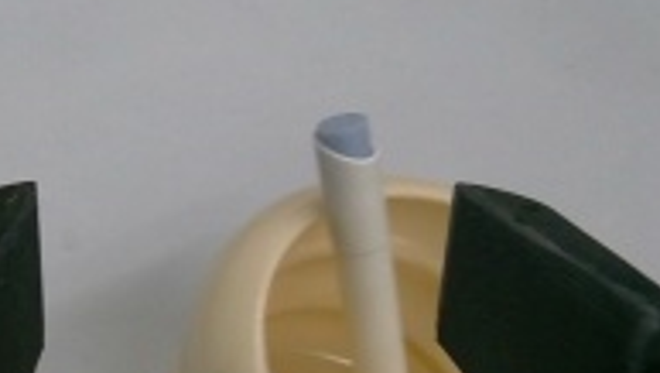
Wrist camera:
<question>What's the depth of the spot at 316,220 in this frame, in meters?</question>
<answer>Approximately 0.167 meters.</answer>
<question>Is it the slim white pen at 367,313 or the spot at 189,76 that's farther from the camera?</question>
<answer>That's the spot at 189,76.</answer>
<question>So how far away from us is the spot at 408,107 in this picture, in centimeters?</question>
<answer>Roughly 34.2 centimeters from the viewpoint.</answer>
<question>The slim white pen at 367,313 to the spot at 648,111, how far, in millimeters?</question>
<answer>Somewhere around 270 millimeters.</answer>
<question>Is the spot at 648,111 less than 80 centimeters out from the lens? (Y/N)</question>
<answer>Y.</answer>
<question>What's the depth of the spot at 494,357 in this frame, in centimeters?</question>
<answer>Approximately 9.9 centimeters.</answer>
